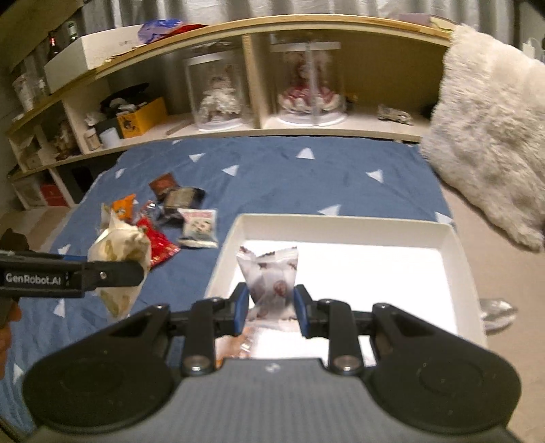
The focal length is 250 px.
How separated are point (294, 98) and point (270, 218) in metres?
0.397

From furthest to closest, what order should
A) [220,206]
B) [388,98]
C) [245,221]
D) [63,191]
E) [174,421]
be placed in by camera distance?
1. [63,191]
2. [388,98]
3. [220,206]
4. [245,221]
5. [174,421]

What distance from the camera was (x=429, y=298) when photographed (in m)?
0.290

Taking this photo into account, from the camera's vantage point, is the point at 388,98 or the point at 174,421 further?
the point at 388,98

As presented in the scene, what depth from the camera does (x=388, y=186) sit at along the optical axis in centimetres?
43.3

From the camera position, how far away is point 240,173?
0.500 metres

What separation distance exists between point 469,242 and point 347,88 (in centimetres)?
60.4

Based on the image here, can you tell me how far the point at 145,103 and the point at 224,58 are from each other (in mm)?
382

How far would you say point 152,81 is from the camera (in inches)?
31.45

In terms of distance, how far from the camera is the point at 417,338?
0.203ft

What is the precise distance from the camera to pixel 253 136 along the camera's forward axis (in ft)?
2.038

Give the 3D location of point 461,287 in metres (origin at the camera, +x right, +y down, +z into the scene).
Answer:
(0.248, 0.072, 0.260)

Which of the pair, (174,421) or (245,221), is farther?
(245,221)

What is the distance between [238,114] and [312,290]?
0.526 m

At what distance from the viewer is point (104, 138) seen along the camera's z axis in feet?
2.300

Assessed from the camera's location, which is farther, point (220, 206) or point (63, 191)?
point (63, 191)

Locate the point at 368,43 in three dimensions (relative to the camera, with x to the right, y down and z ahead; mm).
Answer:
(294, -584, 579)

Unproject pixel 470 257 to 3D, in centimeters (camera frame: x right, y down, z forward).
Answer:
(33.3, 4.1, 33.1)

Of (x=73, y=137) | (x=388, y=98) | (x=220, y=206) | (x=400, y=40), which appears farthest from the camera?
(x=73, y=137)

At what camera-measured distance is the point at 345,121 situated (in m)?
0.606

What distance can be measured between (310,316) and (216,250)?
309 millimetres

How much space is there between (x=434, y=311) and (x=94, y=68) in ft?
3.180

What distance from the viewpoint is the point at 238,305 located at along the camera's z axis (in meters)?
0.106
